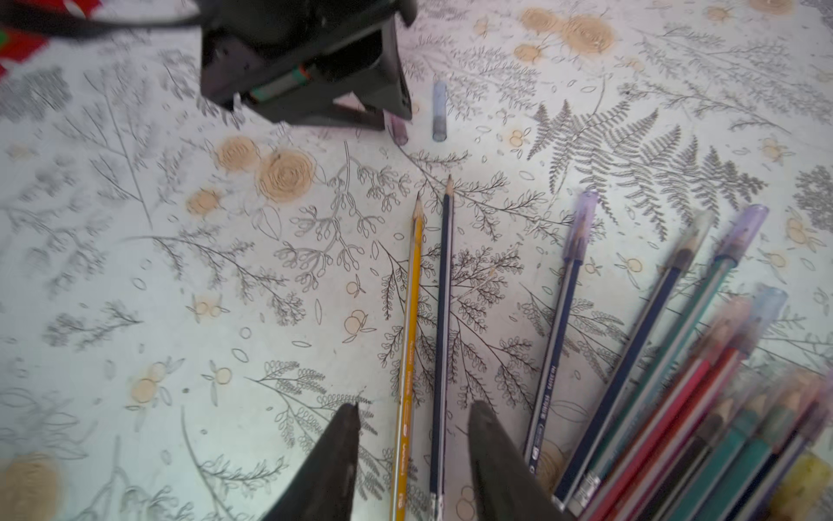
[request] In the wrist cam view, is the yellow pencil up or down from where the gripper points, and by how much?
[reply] 0.3 inches up
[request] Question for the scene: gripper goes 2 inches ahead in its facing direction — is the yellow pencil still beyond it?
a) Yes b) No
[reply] a
